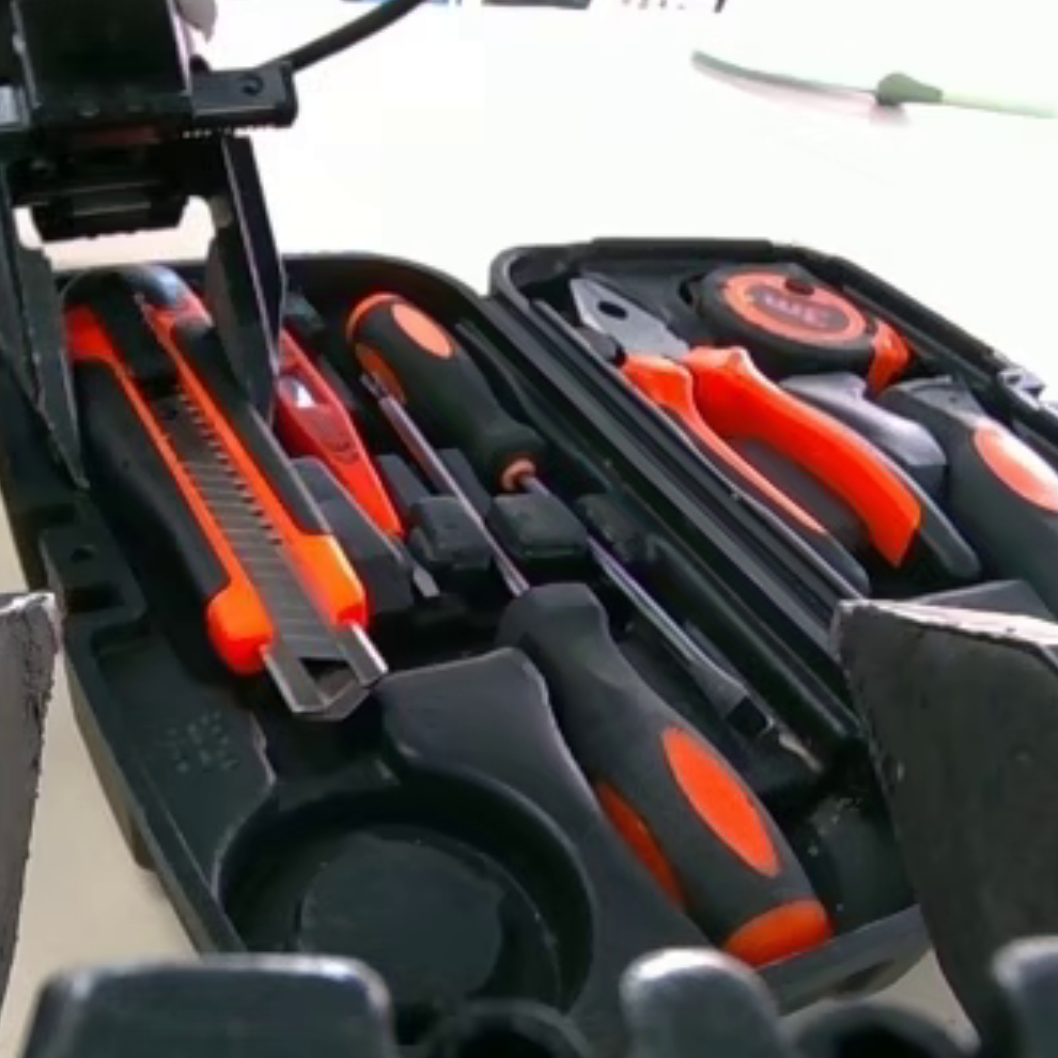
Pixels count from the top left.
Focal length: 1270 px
The z-distance from the camera to the black-and-orange screwdriver handle at (684, 812) is 218mm.
The length of the black-and-orange screwdriver handle at (684, 812) is about 83mm.
